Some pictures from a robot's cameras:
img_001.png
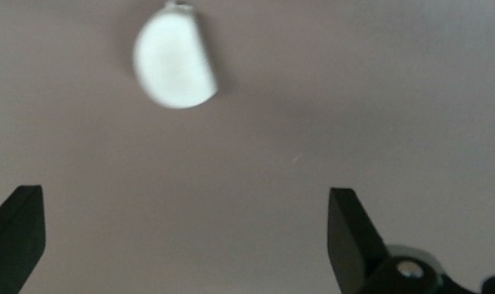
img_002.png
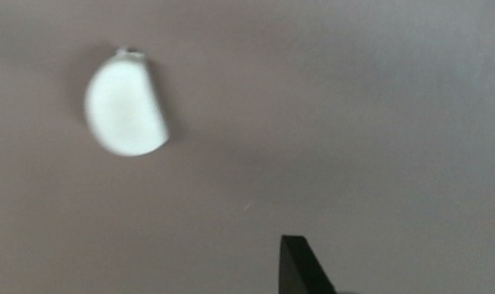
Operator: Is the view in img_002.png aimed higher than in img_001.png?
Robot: Yes.
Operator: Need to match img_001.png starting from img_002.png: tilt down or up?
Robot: Down.
